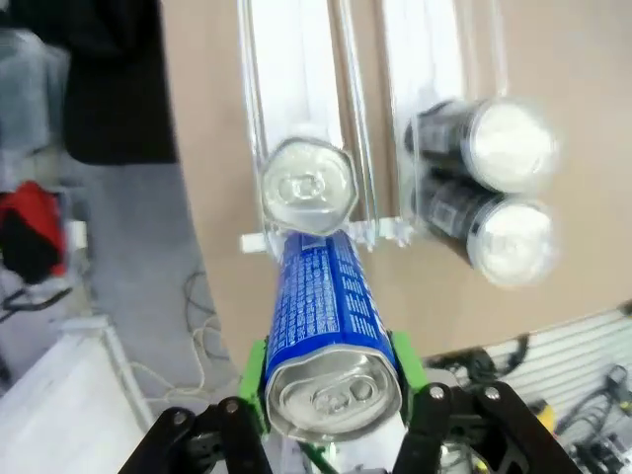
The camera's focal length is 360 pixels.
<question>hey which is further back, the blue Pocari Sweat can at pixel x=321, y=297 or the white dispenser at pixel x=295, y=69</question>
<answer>The white dispenser.</answer>
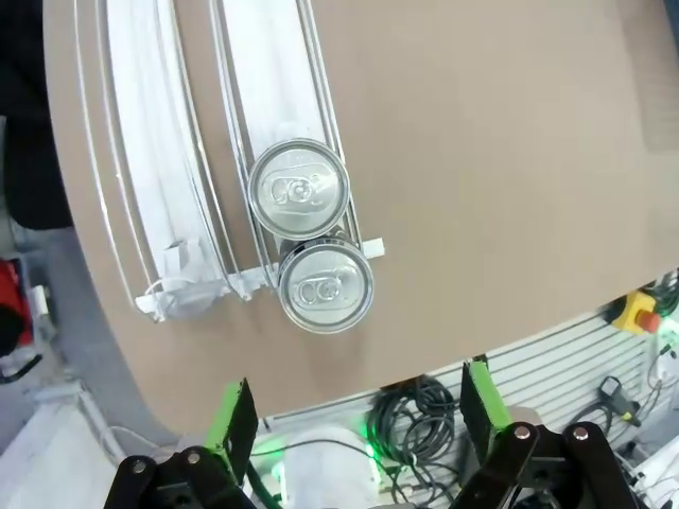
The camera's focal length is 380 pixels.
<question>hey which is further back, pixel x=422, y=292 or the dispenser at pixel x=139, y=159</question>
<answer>Pixel x=422, y=292.</answer>
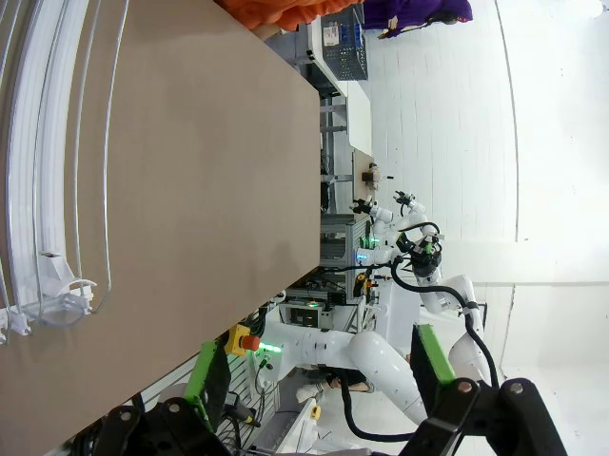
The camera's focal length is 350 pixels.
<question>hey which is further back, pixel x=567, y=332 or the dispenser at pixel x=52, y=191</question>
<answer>Pixel x=567, y=332.</answer>
